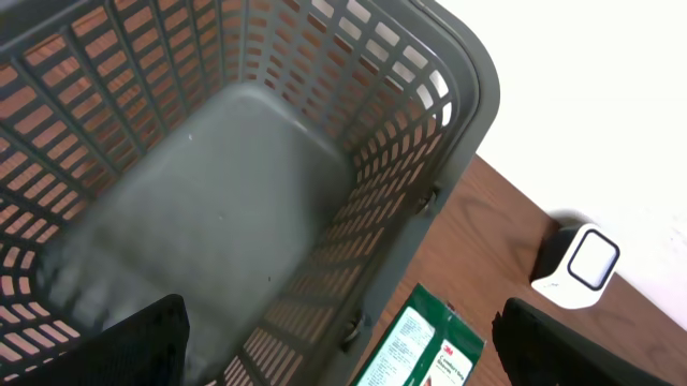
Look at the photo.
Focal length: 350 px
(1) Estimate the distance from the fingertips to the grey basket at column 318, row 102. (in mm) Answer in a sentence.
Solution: The gap from the gripper tips to the grey basket is around 409 mm.
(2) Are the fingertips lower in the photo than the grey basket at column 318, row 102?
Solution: Yes.
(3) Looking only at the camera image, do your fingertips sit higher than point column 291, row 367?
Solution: Yes.
